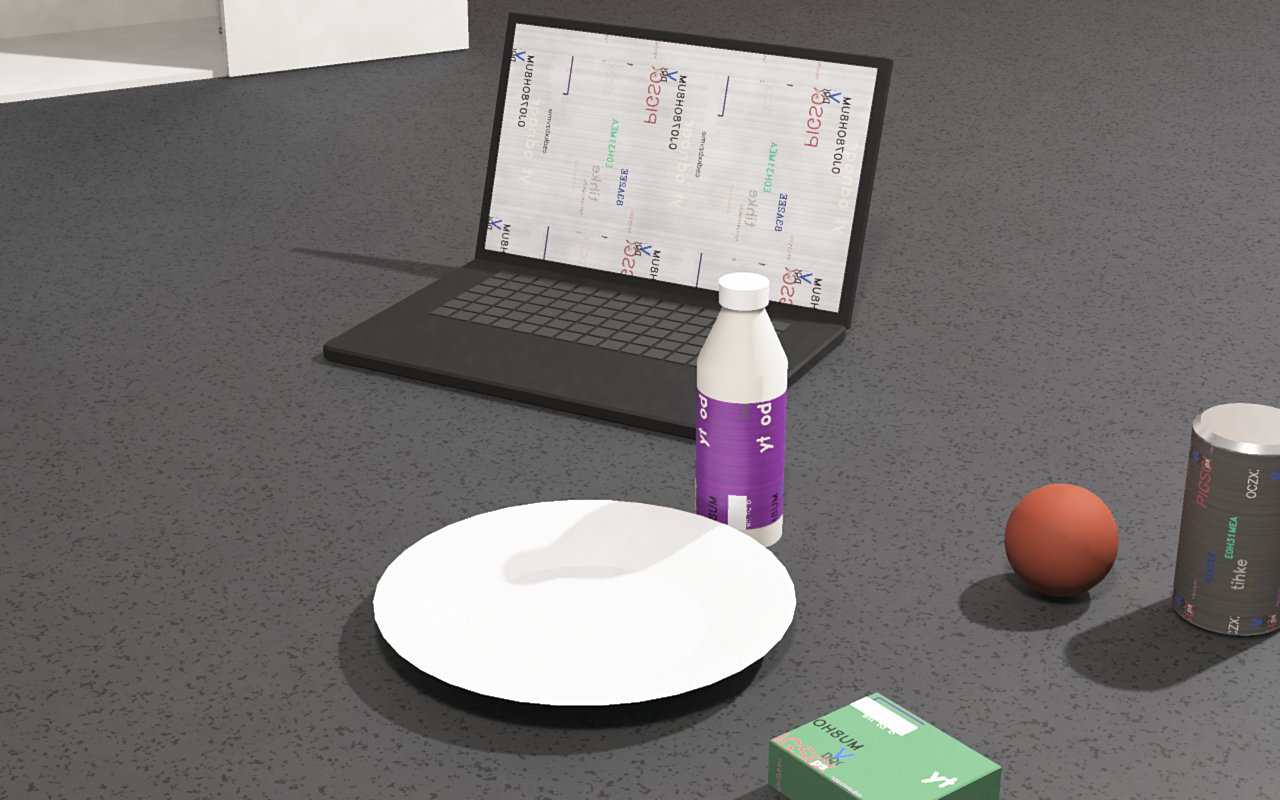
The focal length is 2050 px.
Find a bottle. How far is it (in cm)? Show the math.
Position in the image: (742, 414)
Endpoints: (738, 530), (744, 273)
Size in pixels = √((744 - 738)² + (530 - 273)²) = 257 px
Actual size ≈ 16.0 cm
Distance from the camera = focal length × actual size / size in pixels = 2050 × 16.0 / 257 = 127.6 cm
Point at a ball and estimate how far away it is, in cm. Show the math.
Position in the image: (1061, 540)
Endpoints: (1036, 489), (1086, 590)
Size in pixels = √((1086 - 1036)² + (590 - 489)²) = 113 px
Actual size ≈ 6.5 cm
Distance from the camera = focal length × actual size / size in pixels = 2050 × 6.5 / 113 = 117.9 cm
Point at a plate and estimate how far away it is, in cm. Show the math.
Position in the image: (584, 602)
Endpoints: (374, 602), (795, 602)
Size in pixels = 795 - 374 = 421 px
Actual size ≈ 24.0 cm
Distance from the camera = focal length × actual size / size in pixels = 2050 × 24.0 / 421 = 116.9 cm
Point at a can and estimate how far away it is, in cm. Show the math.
Position in the image: (1231, 523)
Endpoints: (1225, 404), (1225, 636)
Size in pixels = 636 - 404 = 232 px
Actual size ≈ 13.3 cm
Distance from the camera = focal length × actual size / size in pixels = 2050 × 13.3 / 232 = 117.5 cm
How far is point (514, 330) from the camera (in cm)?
158.4
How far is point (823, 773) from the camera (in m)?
1.001
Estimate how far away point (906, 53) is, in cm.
244.8
